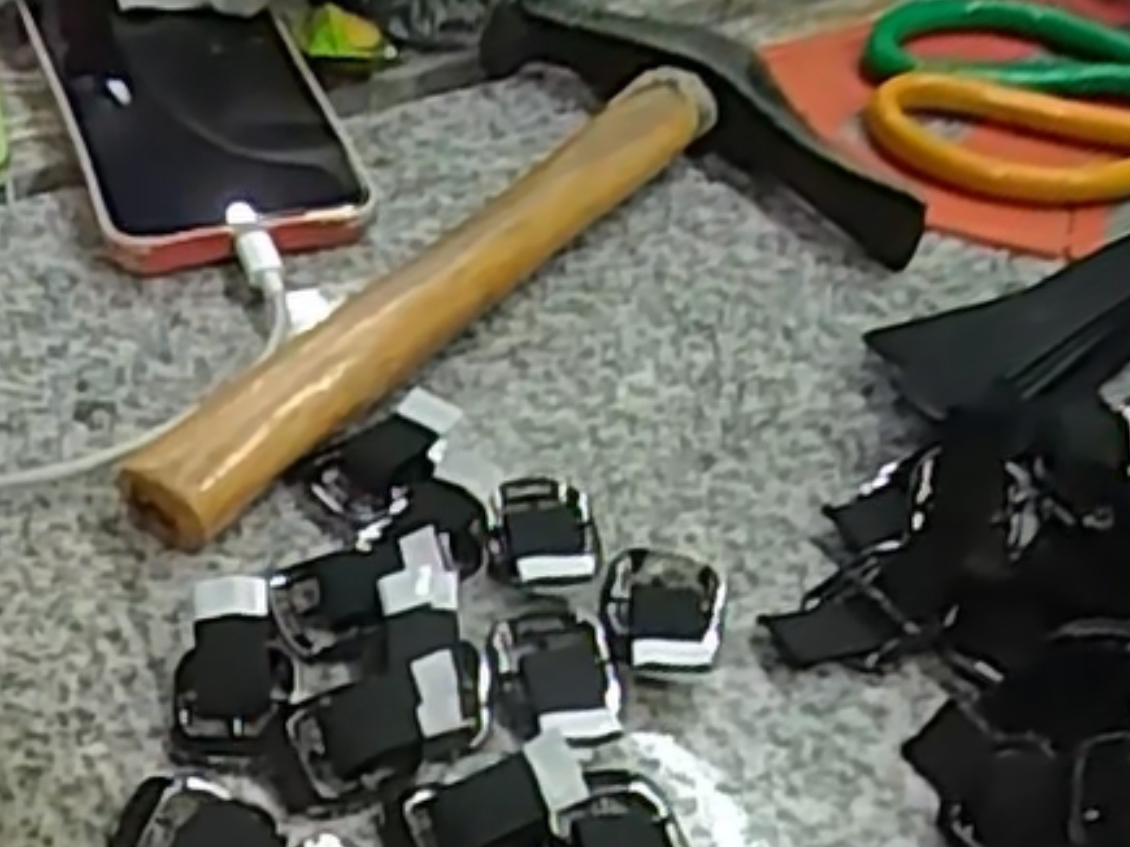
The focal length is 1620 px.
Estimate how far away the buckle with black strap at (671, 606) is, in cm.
34.7
